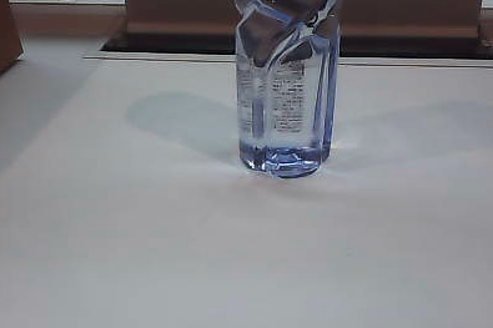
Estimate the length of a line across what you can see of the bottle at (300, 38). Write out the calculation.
True span ≈ 6.0 cm
Endpoints: (235, 38), (340, 38)
Apparent span = 340 − 235 = 105 px
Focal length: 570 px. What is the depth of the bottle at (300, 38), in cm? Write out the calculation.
Depth = focal length × true span ÷ apparent span = 570 × 6.0 ÷ 105 = 32.6 cm
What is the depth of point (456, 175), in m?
0.36
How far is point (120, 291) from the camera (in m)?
0.29
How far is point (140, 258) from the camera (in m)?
0.31
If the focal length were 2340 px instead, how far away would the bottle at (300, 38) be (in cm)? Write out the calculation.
Depth = focal length × true span ÷ apparent span = 2340 × 6.0 ÷ 105 = 133.7 cm
